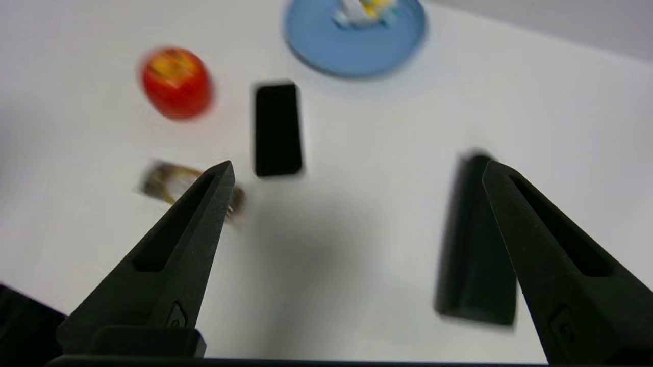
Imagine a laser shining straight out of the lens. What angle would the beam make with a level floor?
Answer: 65 deg.
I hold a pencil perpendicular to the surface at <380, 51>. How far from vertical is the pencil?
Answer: 6 deg.
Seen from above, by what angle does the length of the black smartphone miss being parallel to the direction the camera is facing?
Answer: 6 deg.
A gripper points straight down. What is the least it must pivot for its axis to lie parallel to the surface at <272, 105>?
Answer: 88 deg.
